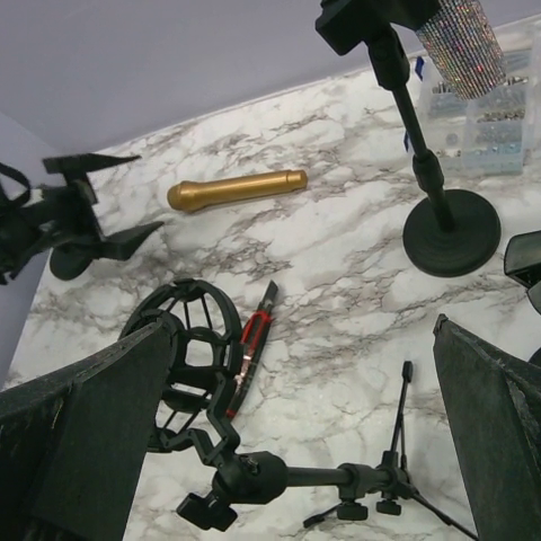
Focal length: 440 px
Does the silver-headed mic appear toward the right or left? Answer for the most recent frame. right
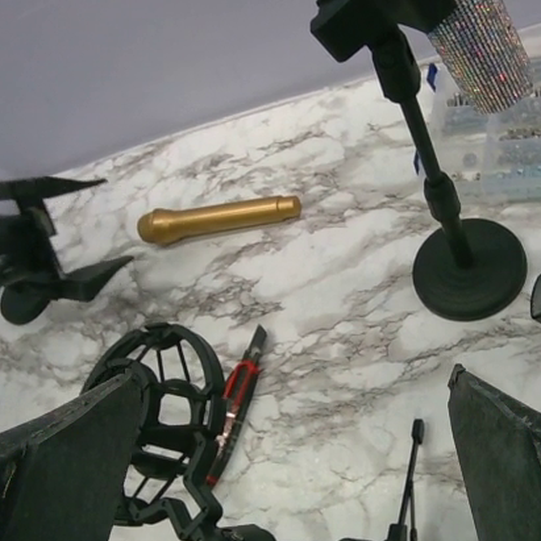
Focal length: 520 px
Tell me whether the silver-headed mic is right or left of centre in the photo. right
